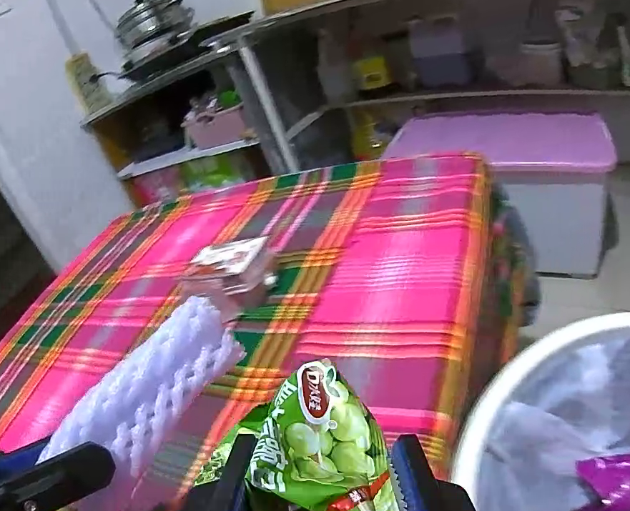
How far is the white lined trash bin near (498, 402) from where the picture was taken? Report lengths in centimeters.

The camera is 22.8 centimeters from the white lined trash bin near (498, 402).

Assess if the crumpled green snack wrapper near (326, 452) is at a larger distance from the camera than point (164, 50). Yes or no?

no

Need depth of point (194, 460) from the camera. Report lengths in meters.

Its depth is about 0.236 meters.

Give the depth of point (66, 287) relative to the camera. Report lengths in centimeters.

It's roughly 55.7 centimeters from the lens.

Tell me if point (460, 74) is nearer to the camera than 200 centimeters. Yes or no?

yes

